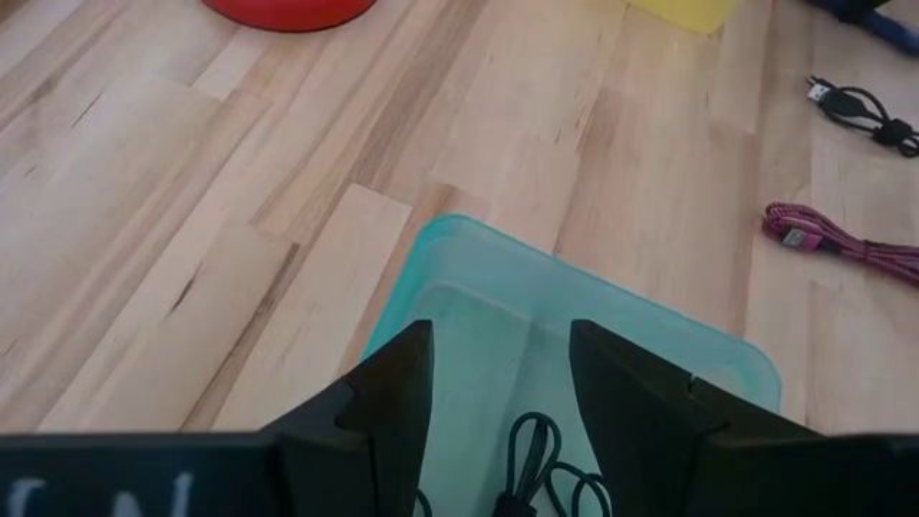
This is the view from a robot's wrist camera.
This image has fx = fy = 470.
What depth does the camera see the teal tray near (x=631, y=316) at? 23.8 centimeters.
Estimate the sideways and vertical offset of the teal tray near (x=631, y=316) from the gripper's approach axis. Right by 7.5 centimeters / down by 5.1 centimeters.
